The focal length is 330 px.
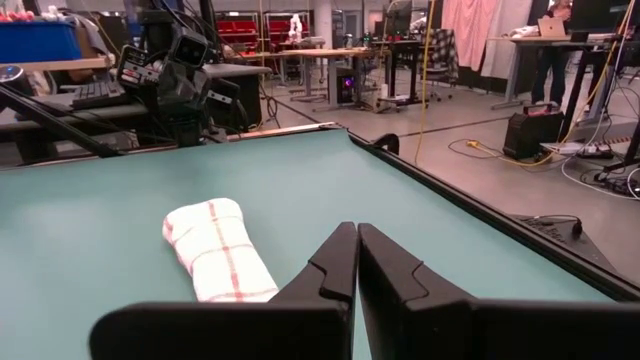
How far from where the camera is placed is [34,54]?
53.43 inches

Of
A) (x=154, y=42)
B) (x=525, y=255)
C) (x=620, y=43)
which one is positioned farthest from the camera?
(x=620, y=43)

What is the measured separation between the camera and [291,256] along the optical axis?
1.292 ft

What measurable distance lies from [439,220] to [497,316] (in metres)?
0.466

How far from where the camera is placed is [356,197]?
54.0 centimetres

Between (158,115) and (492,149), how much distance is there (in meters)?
2.577

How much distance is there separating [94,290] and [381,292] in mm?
372

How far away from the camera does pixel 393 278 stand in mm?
68

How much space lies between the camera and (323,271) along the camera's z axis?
7.0 cm

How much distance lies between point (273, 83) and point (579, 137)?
357.9 cm

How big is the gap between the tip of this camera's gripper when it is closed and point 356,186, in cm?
47.1

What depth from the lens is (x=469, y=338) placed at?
41 millimetres

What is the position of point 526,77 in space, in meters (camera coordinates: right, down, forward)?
(2.333, -1.191, 3.680)

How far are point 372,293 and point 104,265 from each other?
397 millimetres

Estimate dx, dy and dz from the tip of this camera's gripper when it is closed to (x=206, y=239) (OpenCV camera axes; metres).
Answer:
(-0.144, 0.048, 0.263)

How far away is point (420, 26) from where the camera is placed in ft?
12.711

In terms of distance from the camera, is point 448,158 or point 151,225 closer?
point 151,225

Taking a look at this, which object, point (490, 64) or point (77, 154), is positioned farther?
point (490, 64)

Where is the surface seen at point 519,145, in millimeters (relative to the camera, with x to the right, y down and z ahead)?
(1538, -282, 2518)

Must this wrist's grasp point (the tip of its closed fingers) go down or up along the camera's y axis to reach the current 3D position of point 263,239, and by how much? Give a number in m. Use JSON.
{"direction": "down", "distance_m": 0.057}

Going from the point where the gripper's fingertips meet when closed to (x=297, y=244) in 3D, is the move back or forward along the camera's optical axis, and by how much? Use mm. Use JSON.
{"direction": "forward", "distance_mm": 307}

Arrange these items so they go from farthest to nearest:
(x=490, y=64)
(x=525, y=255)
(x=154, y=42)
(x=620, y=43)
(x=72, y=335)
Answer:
(x=490, y=64), (x=620, y=43), (x=154, y=42), (x=525, y=255), (x=72, y=335)

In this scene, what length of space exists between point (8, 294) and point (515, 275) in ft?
1.769

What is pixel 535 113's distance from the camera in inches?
96.92

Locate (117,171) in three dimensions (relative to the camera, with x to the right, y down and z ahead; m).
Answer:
(-0.397, -0.019, 0.623)

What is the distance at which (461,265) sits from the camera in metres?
0.379

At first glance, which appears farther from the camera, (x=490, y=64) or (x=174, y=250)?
(x=490, y=64)
